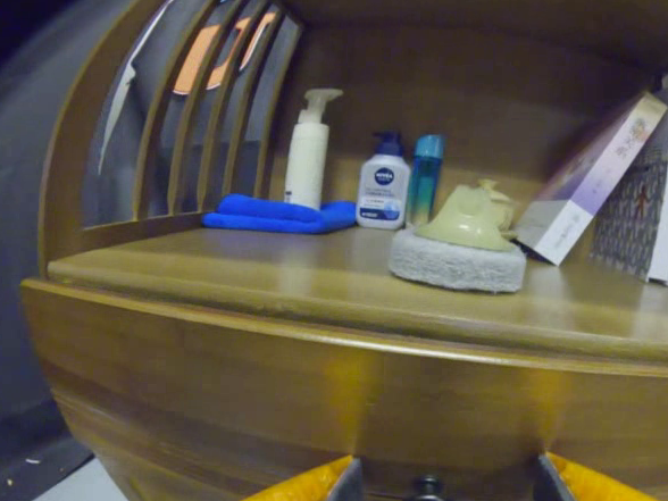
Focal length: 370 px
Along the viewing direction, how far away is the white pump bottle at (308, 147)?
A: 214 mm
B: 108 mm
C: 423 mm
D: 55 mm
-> C: 423 mm
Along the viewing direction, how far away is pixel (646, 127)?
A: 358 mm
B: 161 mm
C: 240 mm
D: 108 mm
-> C: 240 mm
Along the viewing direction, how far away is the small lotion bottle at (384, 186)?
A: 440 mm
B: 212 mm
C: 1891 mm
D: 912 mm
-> A: 440 mm
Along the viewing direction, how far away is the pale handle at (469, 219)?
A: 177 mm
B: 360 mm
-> A: 177 mm
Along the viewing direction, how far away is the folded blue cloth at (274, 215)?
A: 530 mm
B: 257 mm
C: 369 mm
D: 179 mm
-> C: 369 mm
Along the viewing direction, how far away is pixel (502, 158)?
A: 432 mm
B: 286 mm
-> A: 432 mm
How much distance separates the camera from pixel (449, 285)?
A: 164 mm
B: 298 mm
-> A: 164 mm
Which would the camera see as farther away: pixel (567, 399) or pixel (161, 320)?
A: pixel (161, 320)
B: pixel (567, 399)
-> A: pixel (161, 320)
